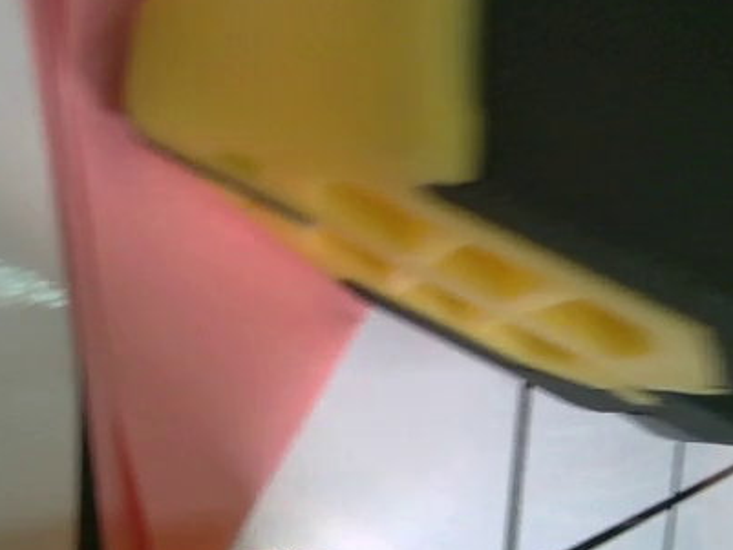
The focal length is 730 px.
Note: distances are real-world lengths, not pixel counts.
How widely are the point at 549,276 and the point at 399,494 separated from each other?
7.4 centimetres

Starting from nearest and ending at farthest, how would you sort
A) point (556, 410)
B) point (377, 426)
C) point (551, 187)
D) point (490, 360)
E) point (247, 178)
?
point (551, 187), point (247, 178), point (490, 360), point (377, 426), point (556, 410)

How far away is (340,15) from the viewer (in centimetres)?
5.8

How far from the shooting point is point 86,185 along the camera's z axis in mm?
78

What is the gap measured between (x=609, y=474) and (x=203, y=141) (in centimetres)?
16.0

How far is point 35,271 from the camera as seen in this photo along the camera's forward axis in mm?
74

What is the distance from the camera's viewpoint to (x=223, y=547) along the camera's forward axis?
0.096 meters

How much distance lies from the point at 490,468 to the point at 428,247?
90 millimetres

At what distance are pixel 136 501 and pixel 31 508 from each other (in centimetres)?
1.4

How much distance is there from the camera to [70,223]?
77 millimetres

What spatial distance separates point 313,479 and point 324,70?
0.069m

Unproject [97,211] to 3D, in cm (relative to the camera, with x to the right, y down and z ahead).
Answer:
(-3.0, -0.7, 7.9)

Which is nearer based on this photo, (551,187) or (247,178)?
(551,187)

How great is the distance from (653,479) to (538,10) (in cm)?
19.4

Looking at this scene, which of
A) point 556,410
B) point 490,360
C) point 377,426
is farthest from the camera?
point 556,410

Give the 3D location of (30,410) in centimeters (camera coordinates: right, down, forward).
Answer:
(-3.6, 1.5, 7.4)

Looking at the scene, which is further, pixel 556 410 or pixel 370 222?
pixel 556 410

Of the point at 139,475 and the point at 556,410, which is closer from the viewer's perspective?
the point at 139,475

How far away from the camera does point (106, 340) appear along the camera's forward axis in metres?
0.080

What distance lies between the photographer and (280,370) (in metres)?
0.102

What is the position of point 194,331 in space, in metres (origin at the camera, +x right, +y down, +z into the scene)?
(-0.022, 0.007, 0.090)

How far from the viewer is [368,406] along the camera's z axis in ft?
0.384

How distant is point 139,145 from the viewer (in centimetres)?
8.3
